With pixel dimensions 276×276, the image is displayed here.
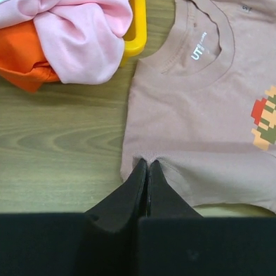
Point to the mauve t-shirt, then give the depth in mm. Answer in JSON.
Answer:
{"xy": [215, 129], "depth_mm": 333}

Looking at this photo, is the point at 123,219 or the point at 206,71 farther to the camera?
the point at 206,71

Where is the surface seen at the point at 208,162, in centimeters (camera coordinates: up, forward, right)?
(-2.7, 29.3, 7.7)

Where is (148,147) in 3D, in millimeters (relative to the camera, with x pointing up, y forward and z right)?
(-10, 314, 12)

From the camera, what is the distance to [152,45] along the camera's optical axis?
352mm

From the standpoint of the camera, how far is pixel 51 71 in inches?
10.11

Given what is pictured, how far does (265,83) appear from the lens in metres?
0.363

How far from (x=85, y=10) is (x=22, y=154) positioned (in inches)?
6.11

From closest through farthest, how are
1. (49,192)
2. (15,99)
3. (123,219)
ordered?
(123,219) → (49,192) → (15,99)

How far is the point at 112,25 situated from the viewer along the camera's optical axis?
0.256m

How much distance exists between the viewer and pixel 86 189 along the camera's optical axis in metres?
0.291

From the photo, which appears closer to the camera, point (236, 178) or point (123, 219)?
point (123, 219)

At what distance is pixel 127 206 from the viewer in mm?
86

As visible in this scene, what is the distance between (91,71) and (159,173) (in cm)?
16.0

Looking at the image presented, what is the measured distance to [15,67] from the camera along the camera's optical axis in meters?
0.253

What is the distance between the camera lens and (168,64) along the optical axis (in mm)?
347

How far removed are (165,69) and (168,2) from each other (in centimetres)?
10.7

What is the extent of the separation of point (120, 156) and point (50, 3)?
0.530 feet
